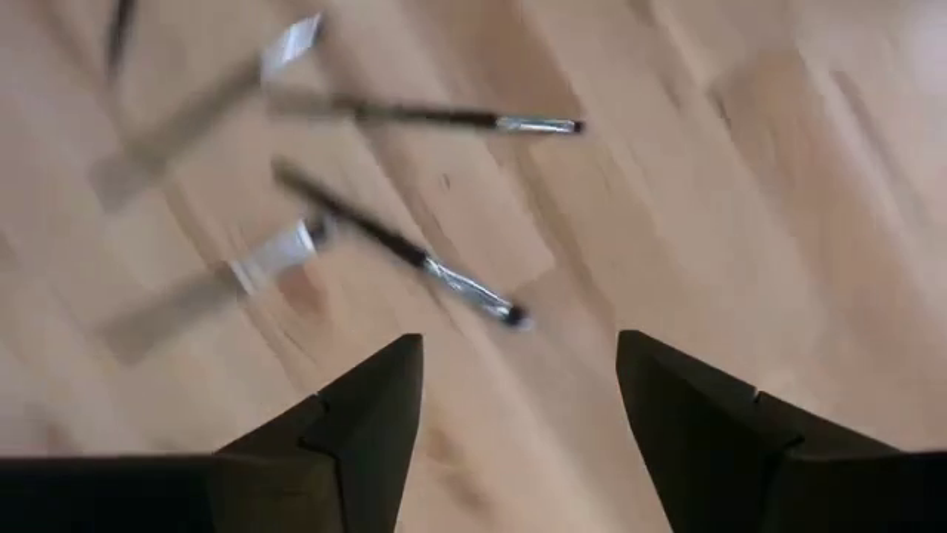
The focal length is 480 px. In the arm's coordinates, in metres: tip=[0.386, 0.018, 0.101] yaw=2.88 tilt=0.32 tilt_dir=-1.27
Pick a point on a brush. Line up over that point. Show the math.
Brush: at (497, 308)
Where the gripper would land: (549, 287)
Offset right in the image ≈ -0.023 m
Offset up in the image ≈ -0.010 m
Image right, in the arm's axes = (cos(yaw), sin(yaw)) = (cos(2.88), sin(2.88)) = (-0.966, 0.259)
Image up, in the arm's axes = (-sin(yaw), cos(yaw)) = (-0.259, -0.966)
Move = offset right × image right + offset up × image up = -0.023 × (-0.966, 0.259) + (-0.010) × (-0.259, -0.966) = (0.025, 0.004) m
New position = tip + move = (0.386, 0.018) + (0.025, 0.004) = (0.411, 0.022) m
Distance to move = √(0.025² + 0.004²) = 0.025 m
Lined up already (within 0.02 m)? 0.025 ≥ 0.02, so no
